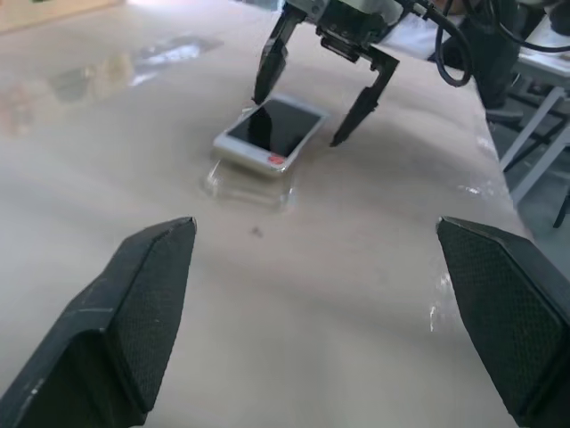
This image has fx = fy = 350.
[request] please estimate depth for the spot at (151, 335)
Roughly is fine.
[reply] ~0.07 m
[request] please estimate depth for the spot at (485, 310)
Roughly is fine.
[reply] ~0.08 m
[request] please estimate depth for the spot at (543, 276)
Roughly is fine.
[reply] ~0.06 m
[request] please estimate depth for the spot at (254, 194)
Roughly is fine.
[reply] ~0.24 m
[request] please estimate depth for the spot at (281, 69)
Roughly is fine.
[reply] ~0.30 m
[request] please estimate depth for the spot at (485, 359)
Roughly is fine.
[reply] ~0.08 m
